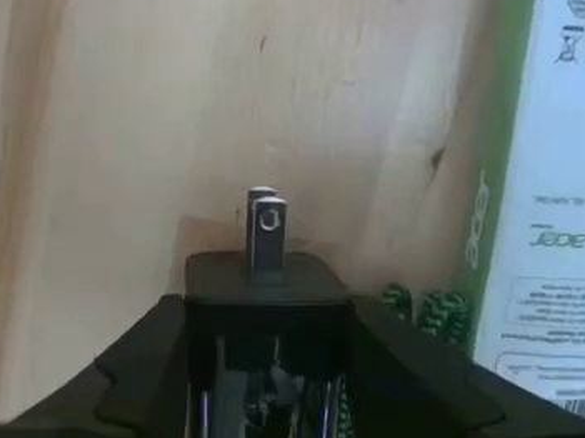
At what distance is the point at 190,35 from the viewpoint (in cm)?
11.6

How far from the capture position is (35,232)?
11.8 cm

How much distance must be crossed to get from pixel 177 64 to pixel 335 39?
35 millimetres

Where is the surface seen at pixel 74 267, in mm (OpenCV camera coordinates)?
(-51, 11, 122)

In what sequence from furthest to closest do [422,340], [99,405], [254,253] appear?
[254,253] > [422,340] > [99,405]

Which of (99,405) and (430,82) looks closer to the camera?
(99,405)

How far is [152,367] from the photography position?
0.235 ft

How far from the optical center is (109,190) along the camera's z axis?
0.120 meters

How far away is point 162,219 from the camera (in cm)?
12.4

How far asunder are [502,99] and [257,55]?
0.054 meters

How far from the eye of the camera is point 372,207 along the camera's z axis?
0.133 meters

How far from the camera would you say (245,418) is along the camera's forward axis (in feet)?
0.329

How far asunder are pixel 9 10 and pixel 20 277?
0.195 feet

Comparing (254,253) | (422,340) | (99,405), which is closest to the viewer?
(99,405)

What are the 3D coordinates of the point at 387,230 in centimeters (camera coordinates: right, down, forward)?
(2.2, 0.3, 13.5)

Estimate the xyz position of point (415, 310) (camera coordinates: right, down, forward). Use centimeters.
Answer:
(3.0, 2.3, 14.0)

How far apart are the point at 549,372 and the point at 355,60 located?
84mm

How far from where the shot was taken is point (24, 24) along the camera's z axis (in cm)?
10.8

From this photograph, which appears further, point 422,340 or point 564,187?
point 564,187

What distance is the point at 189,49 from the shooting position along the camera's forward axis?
11.6 cm

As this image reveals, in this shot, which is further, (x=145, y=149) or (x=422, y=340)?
(x=145, y=149)

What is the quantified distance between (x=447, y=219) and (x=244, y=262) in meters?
0.052

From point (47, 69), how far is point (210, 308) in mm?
64
